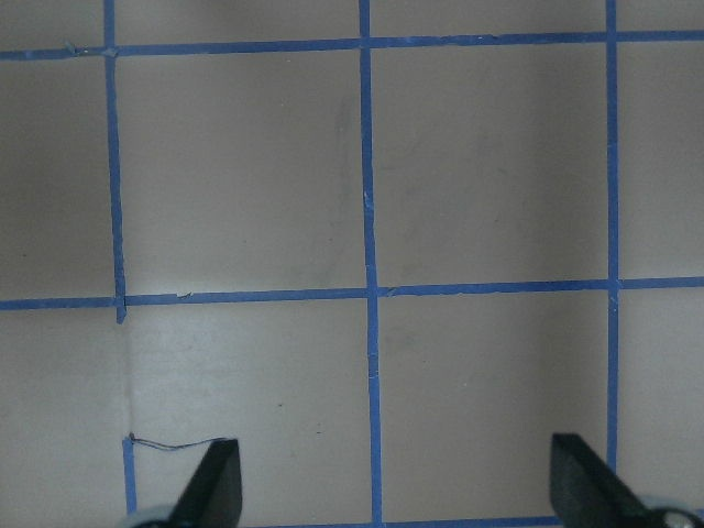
What depth would a depth sensor at the camera report for the spot at pixel (x=149, y=86)?
a. 0.28 m
b. 0.49 m
=> b
Estimate how far from the lens the spot at pixel (x=89, y=166) is.
a. 0.17 m
b. 0.85 m
c. 0.49 m
d. 0.29 m
=> c
Can you tell how far the spot at pixel (x=244, y=96) is from the camera?
a. 0.71 m
b. 0.24 m
c. 0.49 m
d. 0.34 m
=> c
What depth would a depth sensor at the camera report for the spot at pixel (x=505, y=308)?
a. 0.91 m
b. 0.51 m
=> b
i need the depth for the spot at pixel (x=99, y=56)
a. 0.84 m
b. 0.49 m
=> b
how far away is the spot at pixel (x=666, y=167) from the camera in this shot
a. 0.31 m
b. 0.79 m
c. 1.25 m
d. 0.50 m
=> d
please estimate depth for the spot at pixel (x=495, y=331)
a. 0.35 m
b. 0.73 m
c. 0.51 m
=> c
